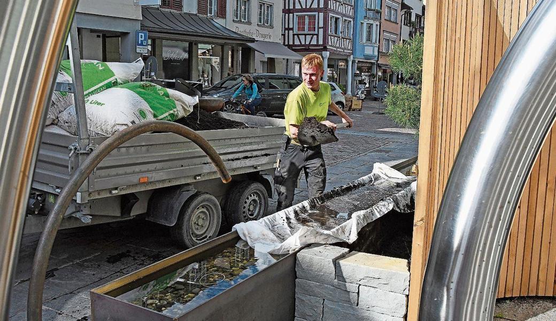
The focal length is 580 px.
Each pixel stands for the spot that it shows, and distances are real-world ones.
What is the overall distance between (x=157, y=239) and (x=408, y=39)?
5013 mm

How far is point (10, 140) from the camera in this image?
44 centimetres

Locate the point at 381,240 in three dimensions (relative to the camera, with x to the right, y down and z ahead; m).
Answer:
(0.95, 0.73, 5.35)

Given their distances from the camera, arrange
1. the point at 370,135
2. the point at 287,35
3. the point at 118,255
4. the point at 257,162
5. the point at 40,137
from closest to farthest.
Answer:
the point at 40,137
the point at 118,255
the point at 257,162
the point at 370,135
the point at 287,35

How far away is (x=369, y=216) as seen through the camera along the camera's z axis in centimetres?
458

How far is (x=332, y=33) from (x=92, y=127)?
144 feet

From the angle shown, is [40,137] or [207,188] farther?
[207,188]

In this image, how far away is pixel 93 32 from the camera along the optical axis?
21.0 metres

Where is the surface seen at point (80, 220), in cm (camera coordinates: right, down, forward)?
(-167, 50, 494)

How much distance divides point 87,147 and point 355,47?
49.6 metres

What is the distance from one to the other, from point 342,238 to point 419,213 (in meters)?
1.05

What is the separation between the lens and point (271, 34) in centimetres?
3628

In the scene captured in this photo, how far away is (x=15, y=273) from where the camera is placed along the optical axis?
475 mm

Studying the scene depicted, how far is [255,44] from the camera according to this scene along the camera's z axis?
33.2m

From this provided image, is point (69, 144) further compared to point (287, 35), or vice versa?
point (287, 35)

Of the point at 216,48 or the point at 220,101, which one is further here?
the point at 216,48

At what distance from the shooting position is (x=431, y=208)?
3.10 meters

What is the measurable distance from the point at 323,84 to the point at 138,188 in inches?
93.2

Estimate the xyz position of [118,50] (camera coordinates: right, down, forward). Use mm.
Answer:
(-6239, -4331, 22891)

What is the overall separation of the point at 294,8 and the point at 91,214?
43422mm

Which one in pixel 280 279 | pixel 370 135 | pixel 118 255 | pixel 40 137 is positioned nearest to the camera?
pixel 40 137

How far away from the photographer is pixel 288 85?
74.5 feet

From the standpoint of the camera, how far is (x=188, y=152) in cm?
565
